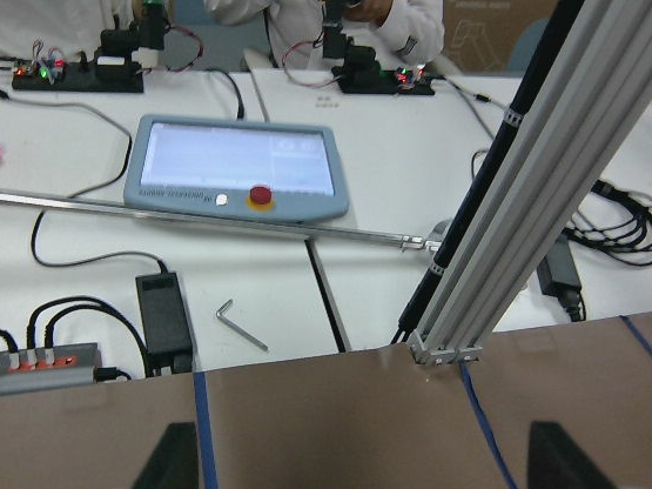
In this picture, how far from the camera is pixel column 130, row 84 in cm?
89.7cm
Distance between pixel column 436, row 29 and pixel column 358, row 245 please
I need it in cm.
85.4cm
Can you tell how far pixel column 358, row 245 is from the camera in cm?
74.2cm
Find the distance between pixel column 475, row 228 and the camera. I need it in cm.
41.4cm
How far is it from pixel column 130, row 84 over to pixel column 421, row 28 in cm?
74.6cm
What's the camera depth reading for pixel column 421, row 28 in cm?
132.2cm
